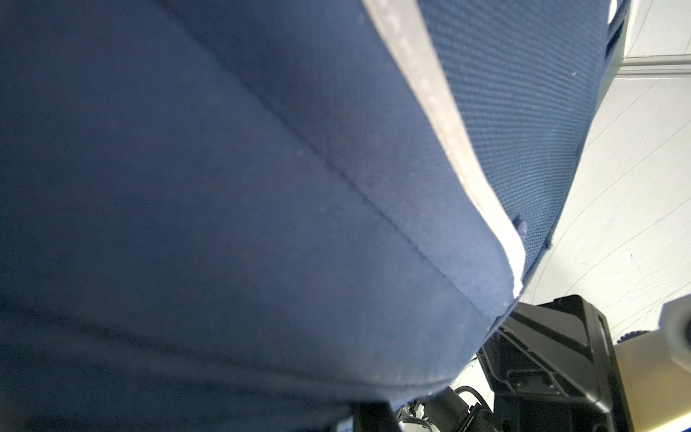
(1) I'd like the distance from the camera to the surface at (627,207).
Solution: 0.536 m.
(2) Determine whether the surface at (434,89) is located at a distance greater than 0.08 m from the camera. (Y/N)
Solution: N.
(3) Find the distance between the surface at (606,193) and the camera.
Solution: 0.564 m.
(4) Guess how far the surface at (597,148) is from the lens.
Solution: 0.588 m.
